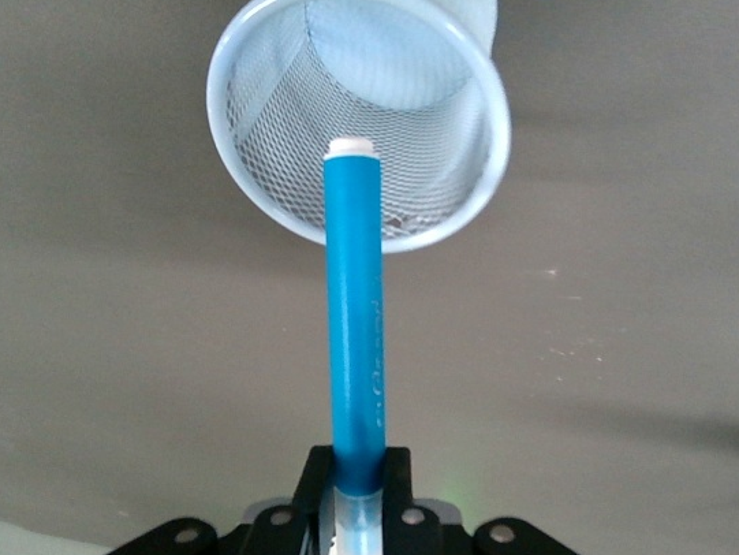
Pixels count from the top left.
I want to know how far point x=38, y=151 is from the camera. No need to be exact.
about 313 mm
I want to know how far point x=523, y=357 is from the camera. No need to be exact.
about 362 mm
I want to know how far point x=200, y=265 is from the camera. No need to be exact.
about 356 mm
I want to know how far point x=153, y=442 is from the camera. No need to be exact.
about 557 mm
